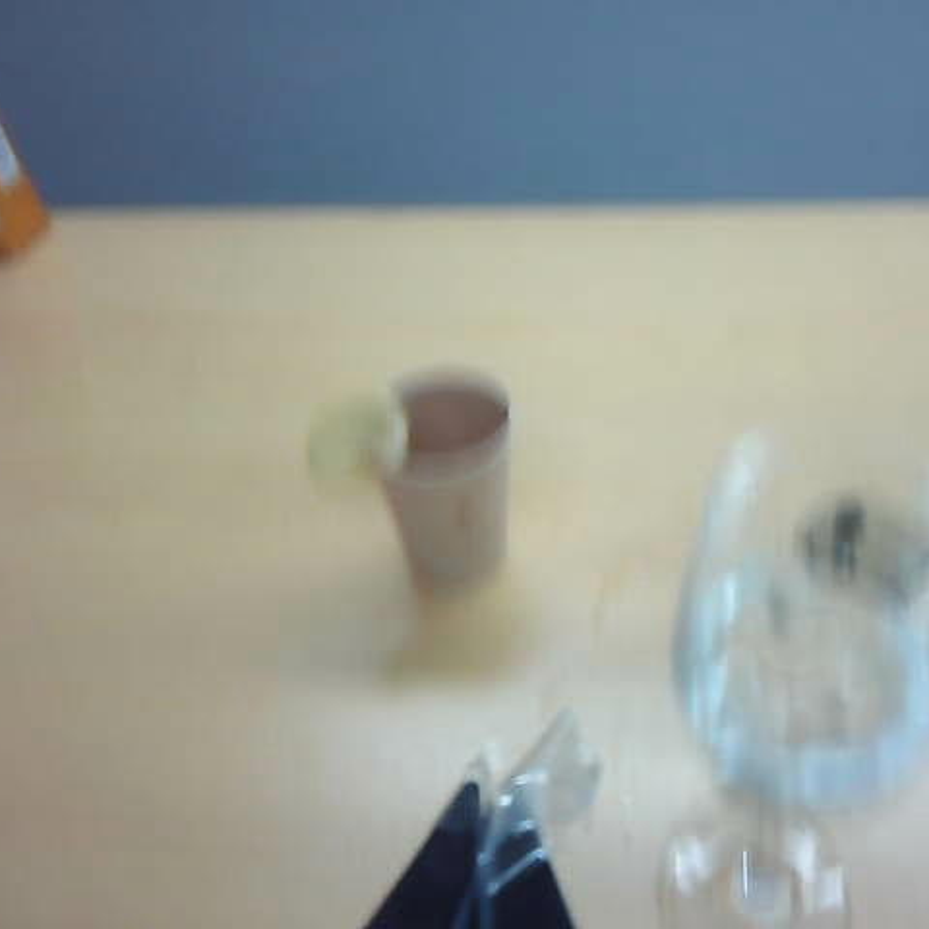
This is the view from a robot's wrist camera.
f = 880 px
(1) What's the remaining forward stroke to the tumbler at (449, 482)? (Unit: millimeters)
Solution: 288 mm.
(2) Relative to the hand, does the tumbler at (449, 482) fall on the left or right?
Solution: Left.
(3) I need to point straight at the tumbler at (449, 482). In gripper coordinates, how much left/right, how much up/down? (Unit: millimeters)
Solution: 51 mm to the left and 124 mm down.
